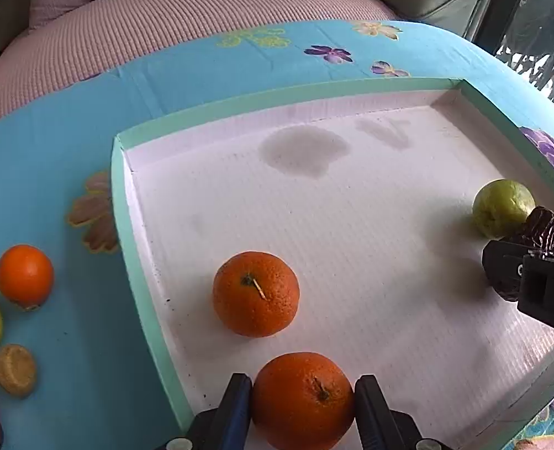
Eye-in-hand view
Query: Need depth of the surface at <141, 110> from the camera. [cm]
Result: 25.4cm
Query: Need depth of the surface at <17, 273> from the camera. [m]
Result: 0.137m
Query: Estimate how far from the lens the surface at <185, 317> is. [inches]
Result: 5.9in
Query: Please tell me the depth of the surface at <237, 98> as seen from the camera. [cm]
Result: 20.7cm
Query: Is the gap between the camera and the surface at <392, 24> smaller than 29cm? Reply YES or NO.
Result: NO
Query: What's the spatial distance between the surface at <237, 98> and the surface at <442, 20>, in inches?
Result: 22.4in
